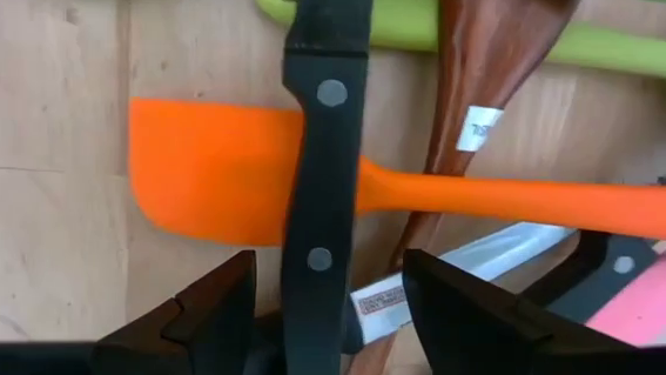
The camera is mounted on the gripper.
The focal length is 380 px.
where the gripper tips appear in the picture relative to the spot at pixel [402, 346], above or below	above
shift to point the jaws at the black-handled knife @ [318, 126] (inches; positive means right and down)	(-0.2, -1.6)
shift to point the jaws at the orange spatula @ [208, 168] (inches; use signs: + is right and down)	(-1.3, -1.1)
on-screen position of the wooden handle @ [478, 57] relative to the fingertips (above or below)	above
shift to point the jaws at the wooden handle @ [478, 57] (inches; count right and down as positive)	(1.5, -2.2)
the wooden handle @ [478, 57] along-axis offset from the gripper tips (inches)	0.4
